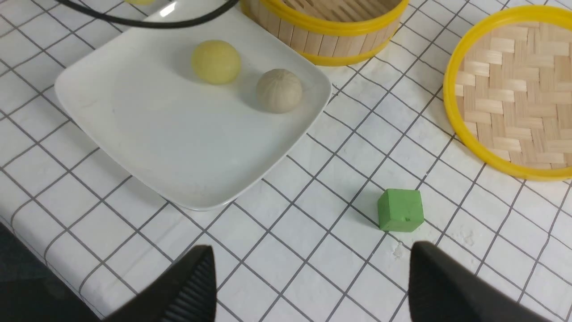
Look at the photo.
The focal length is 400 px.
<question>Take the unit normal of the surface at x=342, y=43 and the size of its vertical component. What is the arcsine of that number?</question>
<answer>0°.</answer>
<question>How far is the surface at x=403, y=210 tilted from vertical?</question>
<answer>86°.</answer>
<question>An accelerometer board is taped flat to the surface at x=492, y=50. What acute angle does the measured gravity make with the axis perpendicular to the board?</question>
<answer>30°.</answer>
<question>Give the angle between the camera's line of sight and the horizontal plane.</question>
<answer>60°.</answer>
